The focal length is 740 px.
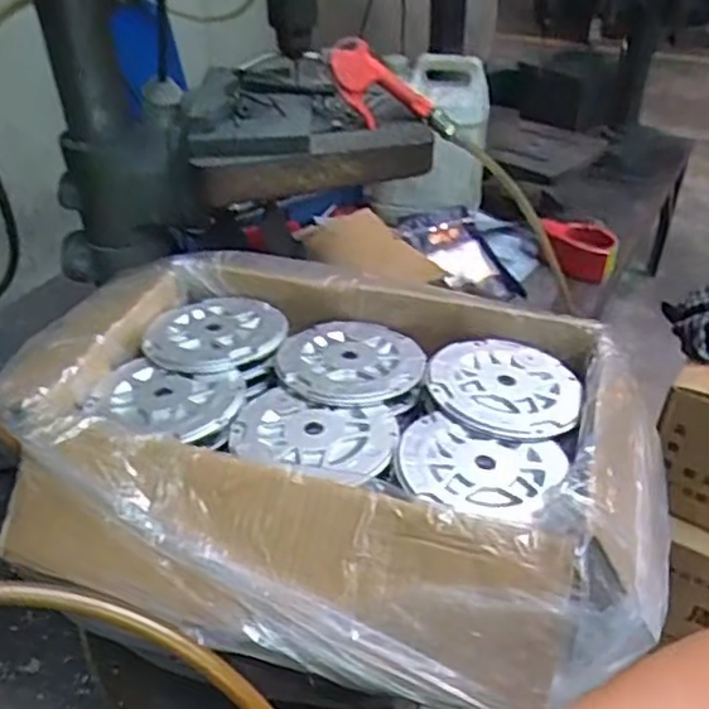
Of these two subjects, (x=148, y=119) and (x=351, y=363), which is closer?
(x=351, y=363)

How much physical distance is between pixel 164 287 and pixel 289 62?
28.2 cm

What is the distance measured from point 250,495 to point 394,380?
181 mm

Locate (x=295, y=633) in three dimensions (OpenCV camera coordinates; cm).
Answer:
(-4.0, 19.2, 50.7)

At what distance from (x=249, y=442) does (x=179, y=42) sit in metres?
1.069

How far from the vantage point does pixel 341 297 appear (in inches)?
28.98

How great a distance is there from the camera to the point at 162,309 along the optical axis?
30.46 inches

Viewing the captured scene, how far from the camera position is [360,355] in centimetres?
69.4

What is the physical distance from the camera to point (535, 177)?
1.457 m

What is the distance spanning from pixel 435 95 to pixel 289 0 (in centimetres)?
54.2

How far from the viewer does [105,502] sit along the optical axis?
0.547m

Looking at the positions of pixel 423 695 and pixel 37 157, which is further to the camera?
pixel 37 157

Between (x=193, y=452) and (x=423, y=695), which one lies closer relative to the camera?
(x=423, y=695)

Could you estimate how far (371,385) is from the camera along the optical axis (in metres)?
0.650

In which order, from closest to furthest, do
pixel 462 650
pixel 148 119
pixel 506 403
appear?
pixel 462 650 < pixel 506 403 < pixel 148 119

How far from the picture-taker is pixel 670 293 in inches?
86.15

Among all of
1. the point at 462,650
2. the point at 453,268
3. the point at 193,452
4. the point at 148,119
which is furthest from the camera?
the point at 453,268

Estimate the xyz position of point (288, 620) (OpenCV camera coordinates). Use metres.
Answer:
(-0.046, 0.183, 0.508)

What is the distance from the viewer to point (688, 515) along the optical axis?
102.3cm

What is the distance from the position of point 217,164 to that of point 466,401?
0.354 meters

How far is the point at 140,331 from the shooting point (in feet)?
2.312

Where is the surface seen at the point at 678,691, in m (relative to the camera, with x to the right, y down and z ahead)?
(0.148, 0.155, 0.338)

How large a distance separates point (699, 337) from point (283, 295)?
563 mm
